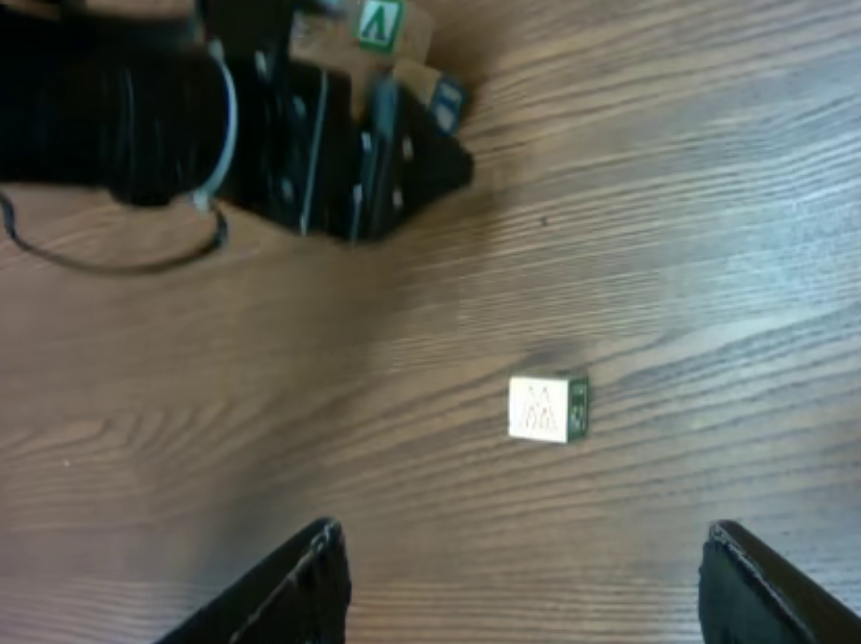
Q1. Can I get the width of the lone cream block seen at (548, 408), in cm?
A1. Something like 4.1 centimetres.

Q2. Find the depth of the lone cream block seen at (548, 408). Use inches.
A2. Estimated at 12.7 inches.

